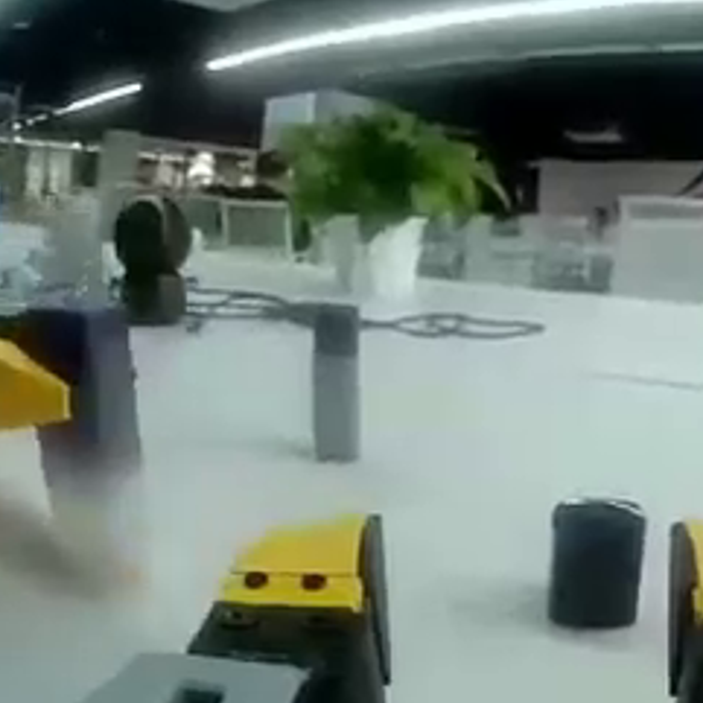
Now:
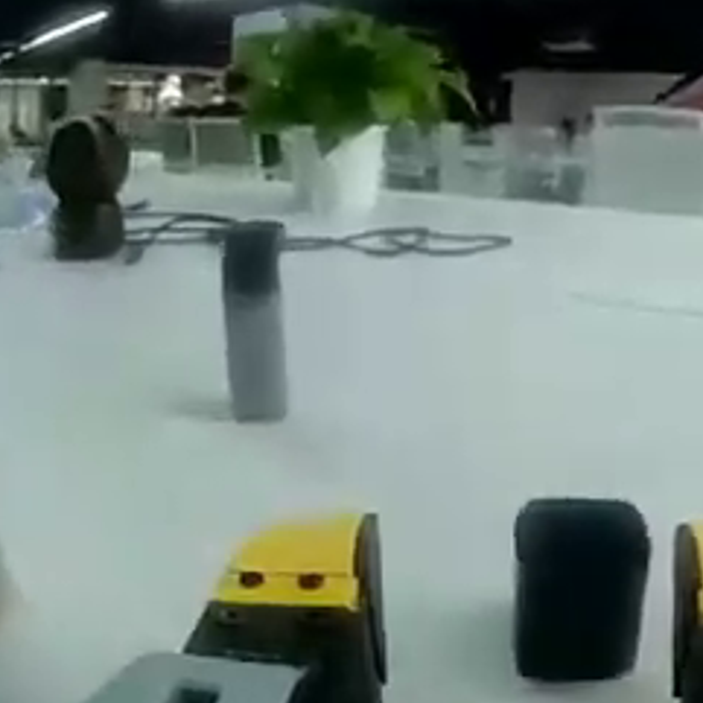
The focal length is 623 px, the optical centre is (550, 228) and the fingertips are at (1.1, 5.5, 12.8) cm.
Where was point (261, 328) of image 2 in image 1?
[341, 384]
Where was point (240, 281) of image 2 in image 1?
[324, 345]
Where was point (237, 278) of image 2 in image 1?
[322, 343]
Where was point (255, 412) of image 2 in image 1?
[336, 454]
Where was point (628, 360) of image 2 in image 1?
[649, 424]
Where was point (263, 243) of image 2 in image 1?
[349, 318]
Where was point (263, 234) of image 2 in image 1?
[349, 311]
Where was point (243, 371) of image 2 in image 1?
[326, 420]
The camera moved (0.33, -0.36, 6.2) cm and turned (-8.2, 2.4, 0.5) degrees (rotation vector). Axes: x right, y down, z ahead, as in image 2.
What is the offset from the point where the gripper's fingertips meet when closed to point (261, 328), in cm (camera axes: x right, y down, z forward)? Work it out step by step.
Match in image 1: (341, 384)
Lens distortion: too large to triangulate
Depth by eye ≈ 23.0 cm
Right of the camera ≈ -11.7 cm
Down from the camera ≈ 4.0 cm
From the fingertips = (right, down, depth) - fingertips = (-11.7, 4.0, 23.0) - (1.1, 5.5, 12.8) = (-12.8, -1.5, 10.2) cm
Between the fingers? no
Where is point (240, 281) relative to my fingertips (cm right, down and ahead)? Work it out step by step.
Match in image 1: (324, 345)
Lens distortion: too large to triangulate
Depth by eye ≈ 22.8 cm
Right of the camera ≈ -12.5 cm
Down from the camera ≈ 2.1 cm
From the fingertips = (right, down, depth) - fingertips = (-12.5, 2.1, 22.8) - (1.1, 5.5, 12.8) = (-13.6, -3.4, 10.0) cm
Between the fingers? no
